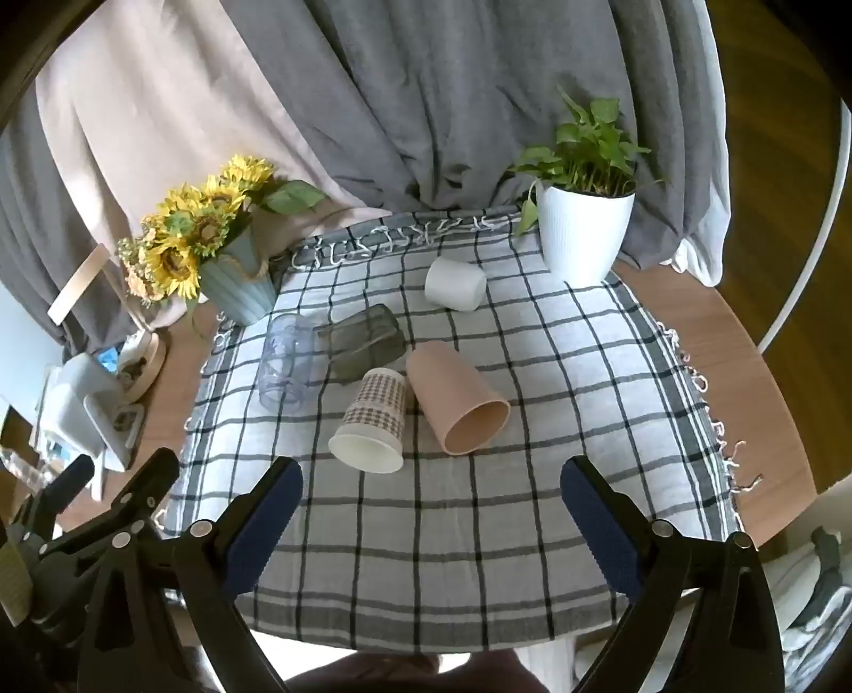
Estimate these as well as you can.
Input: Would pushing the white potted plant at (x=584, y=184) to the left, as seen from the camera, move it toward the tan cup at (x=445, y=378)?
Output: yes
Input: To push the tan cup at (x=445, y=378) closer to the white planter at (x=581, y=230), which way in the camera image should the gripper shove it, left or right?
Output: right
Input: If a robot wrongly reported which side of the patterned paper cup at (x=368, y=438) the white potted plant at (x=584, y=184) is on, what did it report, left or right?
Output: left
